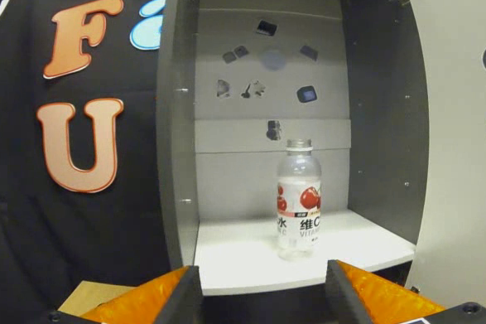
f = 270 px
(1) How much is the width of the bottle near (298, 199), in cm? Return JSON.
Solution: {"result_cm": 6.3}
(2) what's the real distance the bottle near (298, 199) to the white shelf near (243, 258)
(in cm) Return JSON.
Solution: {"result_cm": 14.5}
